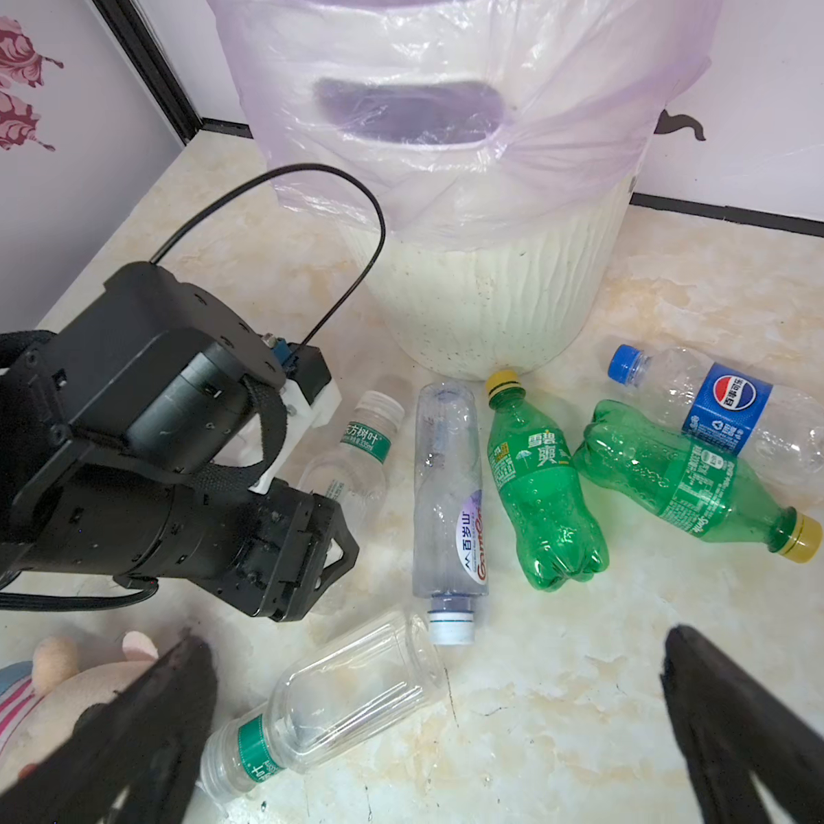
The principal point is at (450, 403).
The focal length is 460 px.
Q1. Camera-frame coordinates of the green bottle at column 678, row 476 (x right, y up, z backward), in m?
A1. (0.166, -0.054, -0.318)

